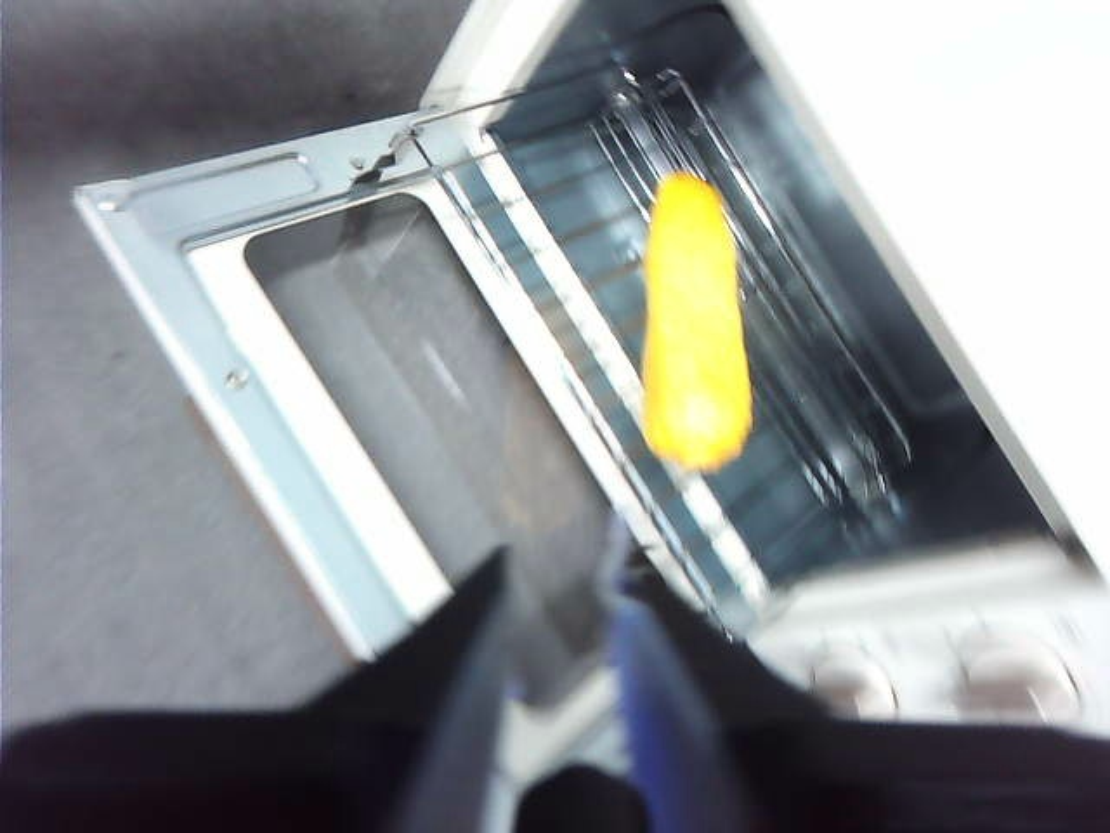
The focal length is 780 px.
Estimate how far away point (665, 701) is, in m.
0.11
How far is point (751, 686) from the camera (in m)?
0.09
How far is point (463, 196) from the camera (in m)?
0.36
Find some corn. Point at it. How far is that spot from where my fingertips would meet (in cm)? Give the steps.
Where the fingertips would meet: pixel (568, 564), depth ≈ 13.4 cm
Corn: pixel (698, 332), depth ≈ 30.2 cm
Forward = object depth − fingertip depth = 30.2 − 13.4 = 16.8 cm
Right of the fingertips ≈ 5.0 cm
Down from the fingertips ≈ -5.8 cm
Distance = √(forward² + right² + down²) = √(16.8² + 5.0² + (-5.8)²) = 18.5 cm
